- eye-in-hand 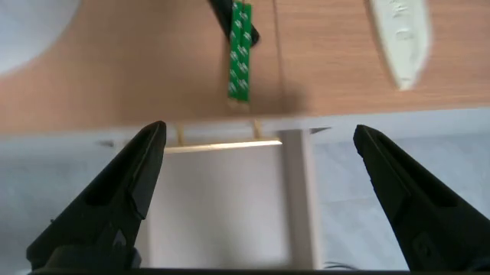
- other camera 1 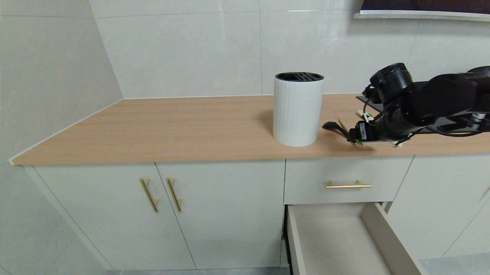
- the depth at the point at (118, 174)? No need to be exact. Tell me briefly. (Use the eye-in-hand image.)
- Somewhere near 8 cm.
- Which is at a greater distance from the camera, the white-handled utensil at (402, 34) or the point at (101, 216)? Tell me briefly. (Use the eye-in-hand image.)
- The white-handled utensil at (402, 34) sits farther back.
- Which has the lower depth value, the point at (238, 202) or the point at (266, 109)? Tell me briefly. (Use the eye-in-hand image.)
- The closer one is the point at (266, 109).
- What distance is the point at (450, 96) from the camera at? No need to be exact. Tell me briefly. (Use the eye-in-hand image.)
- I'd estimate 20 cm.
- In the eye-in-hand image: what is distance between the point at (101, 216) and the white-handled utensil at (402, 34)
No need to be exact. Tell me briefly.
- 23 cm or so.
